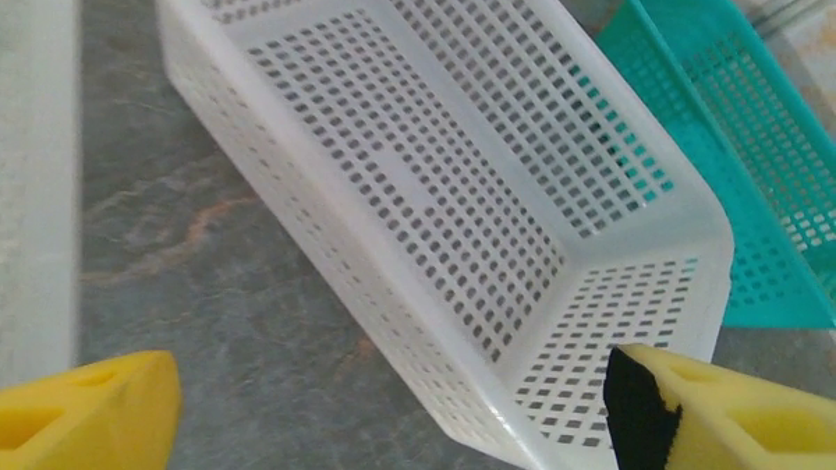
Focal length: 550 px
Relative to the gripper, is the white basket near [491, 200] on the left? Return JSON.
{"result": false}

How far must you still advance to be level with the white basket near [491, 200]? (in millimetres) Return JSON.
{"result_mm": 288}

